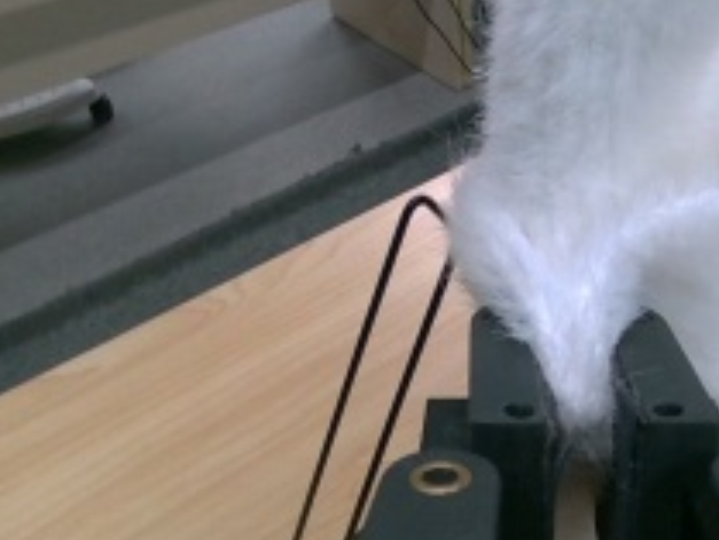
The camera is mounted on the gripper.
Order the spot at (70, 287) and the spot at (562, 534) by distance to the camera: which is closest?
(A) the spot at (70, 287) (B) the spot at (562, 534)
-> B
Order the spot at (521, 280) and the spot at (373, 479) by distance to the camera: which is closest?
(A) the spot at (373, 479) (B) the spot at (521, 280)
-> B
Order the spot at (655, 307) and the spot at (438, 249) by distance to the camera: which is closest?
(A) the spot at (438, 249) (B) the spot at (655, 307)
-> B
I'm wondering how far the spot at (562, 534) is from the spot at (70, 287).
(A) 147.9 cm (B) 322.4 cm (C) 702.6 cm
-> A
What's the depth of the spot at (473, 452) in this frame?
(A) 20.0 cm (B) 12.5 cm (C) 7.8 cm
-> C
